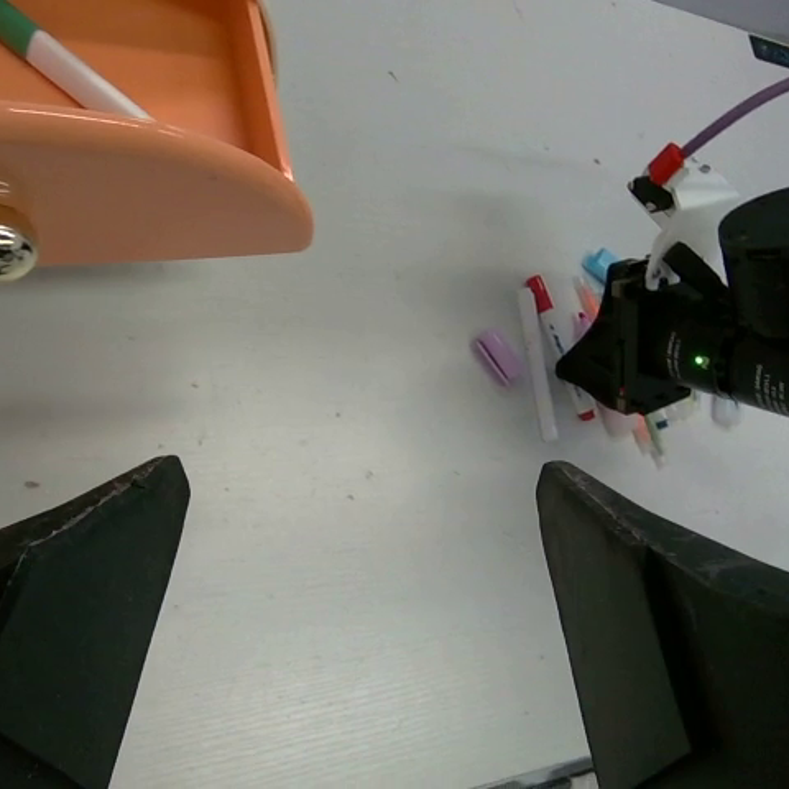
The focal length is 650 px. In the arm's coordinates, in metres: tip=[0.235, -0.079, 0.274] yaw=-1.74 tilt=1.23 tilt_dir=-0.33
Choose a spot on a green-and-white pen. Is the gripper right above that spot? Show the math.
Green-and-white pen: pixel (50, 58)
Where the gripper would land: (192, 552)
Error right in the image: about -0.091 m
Error up in the image: about 0.152 m
Image right, in the arm's axes = (cos(yaw), sin(yaw)) = (cos(-1.74), sin(-1.74)) = (-0.168, -0.986)
Image up, in the arm's axes = (-sin(yaw), cos(yaw)) = (0.986, -0.168)
Move = error right * image right + error up * image up = -0.091 * (-0.168, -0.986) + 0.152 * (0.986, -0.168) = (0.165, 0.064) m
New position = tip + move = (0.235, -0.079) + (0.165, 0.064) = (0.400, -0.015) m
Distance to move = sqrt(0.165^2 + 0.064^2) = 0.177 m
Lined up (within 0.02 m)? 0.177 >= 0.02, so no
